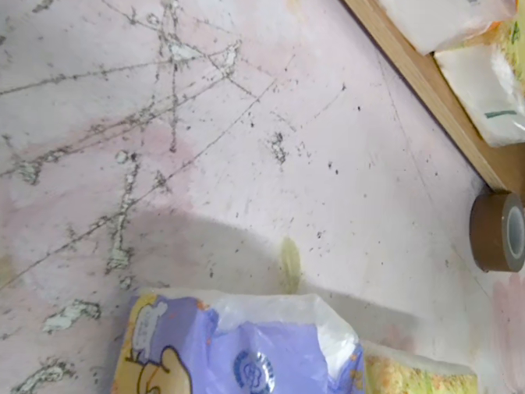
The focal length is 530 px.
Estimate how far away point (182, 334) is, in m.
0.156
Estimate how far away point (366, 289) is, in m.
0.293
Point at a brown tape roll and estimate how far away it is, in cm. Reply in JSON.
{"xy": [498, 230], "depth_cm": 39.0}
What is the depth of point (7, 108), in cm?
15.7
